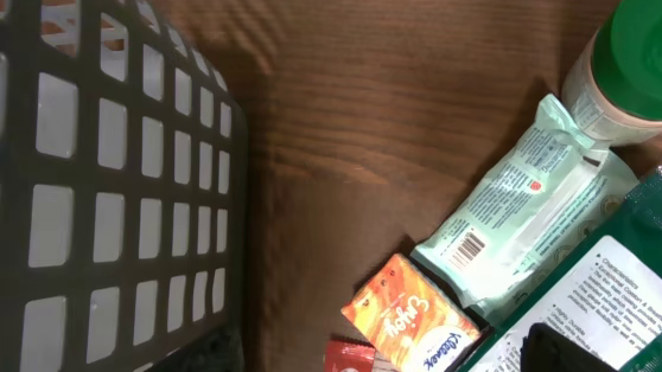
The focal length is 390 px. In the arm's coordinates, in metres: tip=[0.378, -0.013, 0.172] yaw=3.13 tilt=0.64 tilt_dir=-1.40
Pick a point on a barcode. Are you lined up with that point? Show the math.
Barcode: at (470, 248)
Spot straight below the gripper: (415, 303)
Offset right in the image ≈ 0.035 m
Offset up in the image ≈ 0.034 m
Image right, in the arm's axes = (cos(yaw), sin(yaw)) = (cos(3.13), sin(3.13)) = (-1.000, 0.012)
Image up, in the arm's axes = (-sin(yaw), cos(yaw)) = (-0.012, -1.000)
Move = offset right × image right + offset up × image up = 0.035 × (-1.000, 0.012) + 0.034 × (-0.012, -1.000) = (-0.035, -0.034) m
New position = tip + move = (0.378, -0.013) + (-0.035, -0.034) = (0.343, -0.047) m
Length of the move = √((-0.035)² + (-0.034)²) = 0.049 m
Lined up (within 0.02 m)? 0.049 ≥ 0.02, so no
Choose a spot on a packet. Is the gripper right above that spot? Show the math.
Packet: at (418, 329)
Spot straight below the gripper: (415, 303)
Offset right in the image ≈ 0.001 m
Offset up in the image ≈ -0.017 m
Image right, in the arm's axes = (cos(yaw), sin(yaw)) = (cos(3.13), sin(3.13)) = (-1.000, 0.012)
Image up, in the arm's axes = (-sin(yaw), cos(yaw)) = (-0.012, -1.000)
Move = offset right × image right + offset up × image up = 0.001 × (-1.000, 0.012) + (-0.017) × (-0.012, -1.000) = (-0.001, 0.017) m
New position = tip + move = (0.378, -0.013) + (-0.001, 0.017) = (0.377, 0.004) m
Length of the move = √((-0.001)² + 0.017²) = 0.017 m
Lined up (within 0.02 m)? 0.017 < 0.02, so yes
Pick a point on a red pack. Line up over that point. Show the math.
Red pack: at (349, 357)
Spot straight below the gripper: (415, 303)
Offset right in the image ≈ -0.048 m
Offset up in the image ≈ -0.040 m
Image right, in the arm's axes = (cos(yaw), sin(yaw)) = (cos(3.13), sin(3.13)) = (-1.000, 0.012)
Image up, in the arm's axes = (-sin(yaw), cos(yaw)) = (-0.012, -1.000)
Move = offset right × image right + offset up × image up = -0.048 × (-1.000, 0.012) + (-0.040) × (-0.012, -1.000) = (0.048, 0.039) m
New position = tip + move = (0.378, -0.013) + (0.048, 0.039) = (0.426, 0.026) m
Length of the move = √(0.048² + 0.039²) = 0.062 m
Lined up before moving (within 0.02 m)? 0.062 ≥ 0.02, so no
